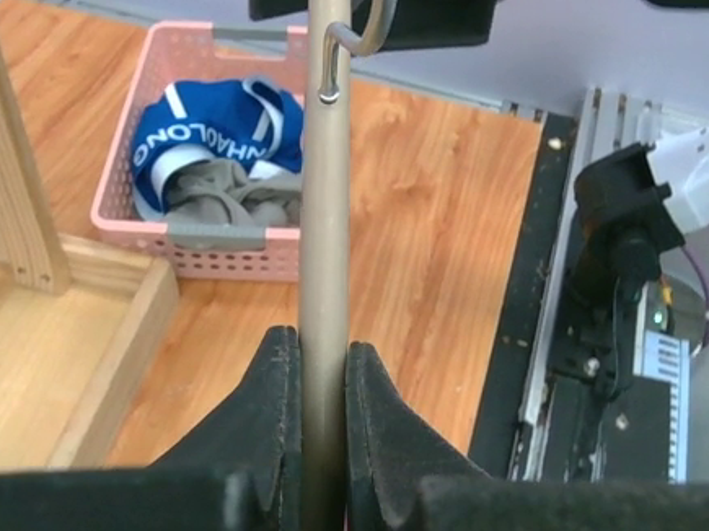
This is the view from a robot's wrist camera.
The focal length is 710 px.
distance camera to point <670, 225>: 541 millimetres
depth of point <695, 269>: 685 millimetres
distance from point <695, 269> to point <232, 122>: 468 millimetres
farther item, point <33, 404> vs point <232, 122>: Point <232, 122>
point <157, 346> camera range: 587 millimetres
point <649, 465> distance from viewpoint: 548 millimetres
